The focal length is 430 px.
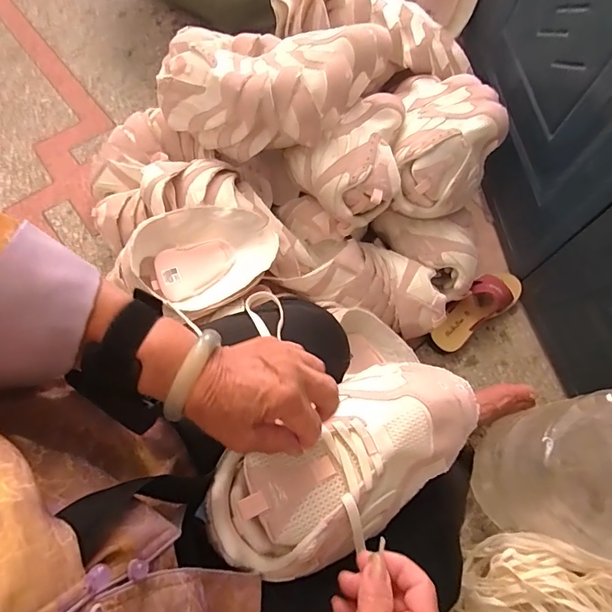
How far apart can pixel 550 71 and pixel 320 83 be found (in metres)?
0.403

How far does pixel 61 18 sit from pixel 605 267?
133.4 cm

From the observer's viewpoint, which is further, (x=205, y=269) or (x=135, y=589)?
(x=205, y=269)

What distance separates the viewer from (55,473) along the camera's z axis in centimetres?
28.4

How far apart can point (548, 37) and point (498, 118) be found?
0.542 feet

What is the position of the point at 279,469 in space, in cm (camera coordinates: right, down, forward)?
(-2.2, 13.5, 35.8)

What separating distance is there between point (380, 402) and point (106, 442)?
0.765 feet

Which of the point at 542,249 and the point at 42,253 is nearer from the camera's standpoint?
the point at 42,253

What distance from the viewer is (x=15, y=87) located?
3.456 feet

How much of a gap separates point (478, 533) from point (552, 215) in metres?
0.562

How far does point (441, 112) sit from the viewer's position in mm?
736

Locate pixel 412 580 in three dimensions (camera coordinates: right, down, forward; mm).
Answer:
(73, 188, 297)

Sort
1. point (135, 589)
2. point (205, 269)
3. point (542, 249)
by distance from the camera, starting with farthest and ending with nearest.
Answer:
1. point (542, 249)
2. point (205, 269)
3. point (135, 589)

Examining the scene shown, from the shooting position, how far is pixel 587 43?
2.131 ft

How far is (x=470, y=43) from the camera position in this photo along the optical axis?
3.142ft

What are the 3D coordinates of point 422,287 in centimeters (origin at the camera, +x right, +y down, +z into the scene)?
(19.8, -3.2, 74.0)

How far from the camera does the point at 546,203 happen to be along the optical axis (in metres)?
0.778

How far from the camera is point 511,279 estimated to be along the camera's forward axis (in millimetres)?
865

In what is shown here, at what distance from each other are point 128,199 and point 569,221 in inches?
30.36

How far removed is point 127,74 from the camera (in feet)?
3.444

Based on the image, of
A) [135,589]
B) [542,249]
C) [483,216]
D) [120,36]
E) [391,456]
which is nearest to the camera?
[135,589]

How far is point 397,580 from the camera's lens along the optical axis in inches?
11.87

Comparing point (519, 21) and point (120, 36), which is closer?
point (519, 21)
